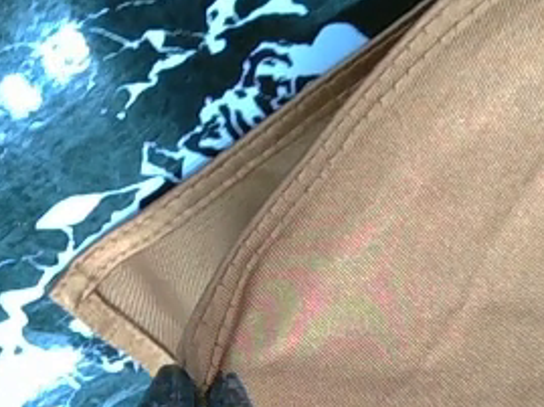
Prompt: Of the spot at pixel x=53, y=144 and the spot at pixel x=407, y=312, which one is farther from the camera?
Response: The spot at pixel x=407, y=312, it's more distant.

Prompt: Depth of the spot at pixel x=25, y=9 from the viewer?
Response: Estimated at 0.14 meters.

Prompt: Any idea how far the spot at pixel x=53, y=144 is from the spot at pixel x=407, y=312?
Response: About 0.09 meters, straight-line.

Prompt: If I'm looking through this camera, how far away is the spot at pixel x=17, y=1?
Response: Maybe 0.14 meters.

